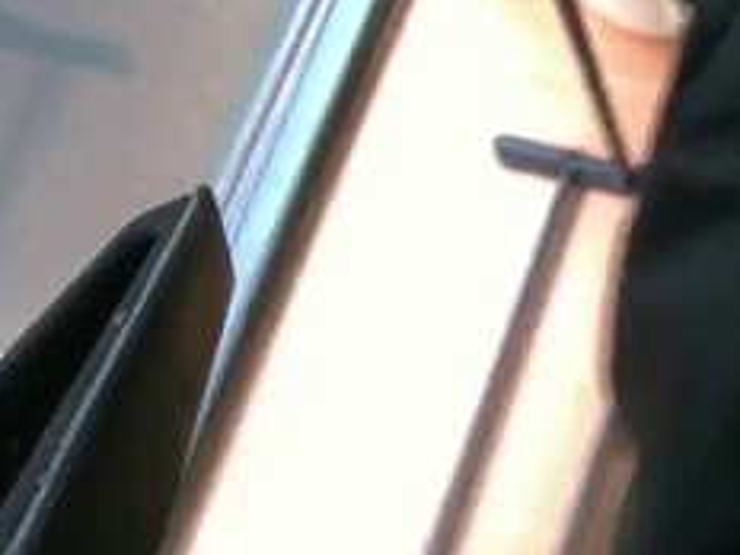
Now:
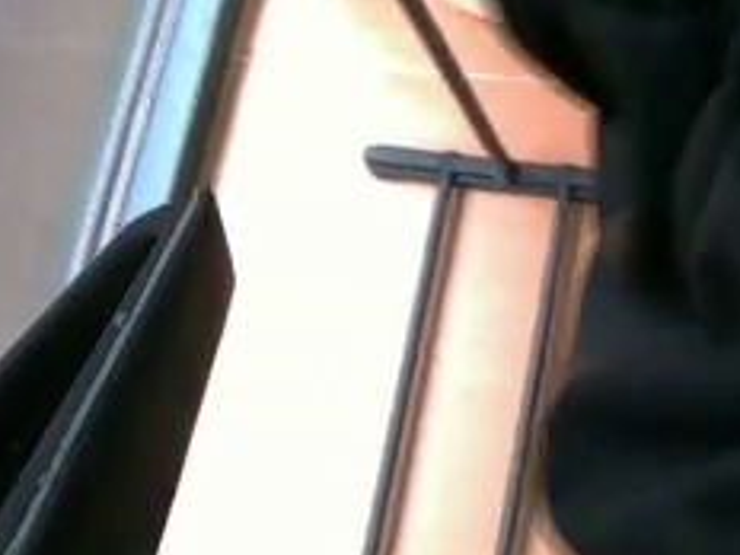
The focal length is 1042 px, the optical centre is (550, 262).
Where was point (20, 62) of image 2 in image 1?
[191, 14]
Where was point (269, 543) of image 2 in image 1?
[351, 495]
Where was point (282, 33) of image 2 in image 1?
[430, 18]
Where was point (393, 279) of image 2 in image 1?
[503, 262]
